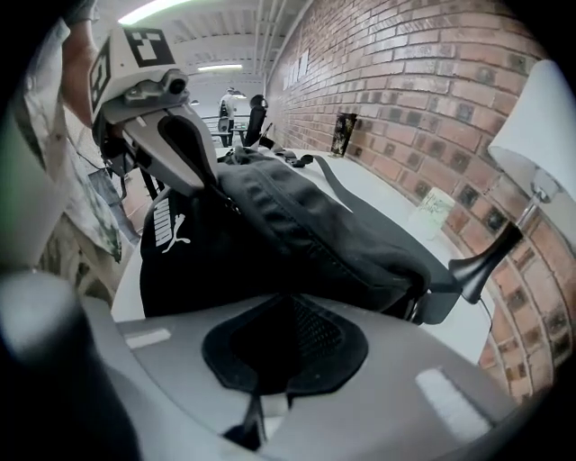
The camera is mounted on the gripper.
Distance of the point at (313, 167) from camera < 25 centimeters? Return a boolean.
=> false
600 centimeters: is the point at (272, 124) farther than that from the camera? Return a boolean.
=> false
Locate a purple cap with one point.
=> purple cap not found
